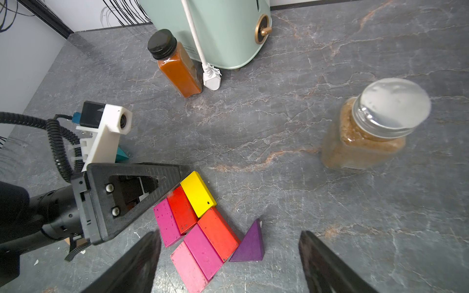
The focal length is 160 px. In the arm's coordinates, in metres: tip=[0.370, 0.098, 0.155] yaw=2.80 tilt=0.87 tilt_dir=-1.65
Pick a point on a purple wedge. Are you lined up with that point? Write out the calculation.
Purple wedge: pixel (250, 243)
Where the gripper would land if lowered straight down: (258, 226)
Error right in the picture: about -0.011 m
Error up in the picture: about -0.018 m
Picture right, in the arm's axes = (cos(yaw), sin(yaw)) = (cos(2.80), sin(2.80)) = (-0.942, 0.335)
Picture up, in the arm's axes = (-sin(yaw), cos(yaw)) = (-0.335, -0.942)
Move = error right * picture right + error up * picture up = -0.011 * (-0.942, 0.335) + (-0.018) * (-0.335, -0.942) = (0.016, 0.013) m
Target = tip + move = (0.370, 0.098) + (0.016, 0.013) = (0.386, 0.111) m
Length of the move = sqrt(0.016^2 + 0.013^2) = 0.021 m
Lined up (within 0.02 m)? 0.021 >= 0.02, so no
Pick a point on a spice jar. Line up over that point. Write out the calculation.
Spice jar: pixel (368, 127)
Where the gripper would land if lowered straight down: (258, 226)
Error right in the picture: about 0.100 m
Error up in the picture: about 0.074 m
Picture right, in the arm's axes = (cos(yaw), sin(yaw)) = (cos(2.80), sin(2.80)) = (-0.942, 0.335)
Picture up, in the arm's axes = (-sin(yaw), cos(yaw)) = (-0.335, -0.942)
Move = error right * picture right + error up * picture up = 0.100 * (-0.942, 0.335) + 0.074 * (-0.335, -0.942) = (-0.119, -0.036) m
Target = tip + move = (0.370, 0.098) + (-0.119, -0.036) = (0.251, 0.062) m
Length of the move = sqrt((-0.119)^2 + (-0.036)^2) = 0.124 m
Lined up before the move (within 0.02 m)? 0.124 >= 0.02, so no
